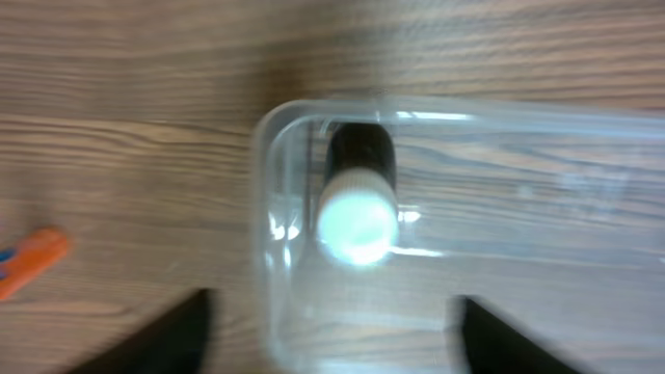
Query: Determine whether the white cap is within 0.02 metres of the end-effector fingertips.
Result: no
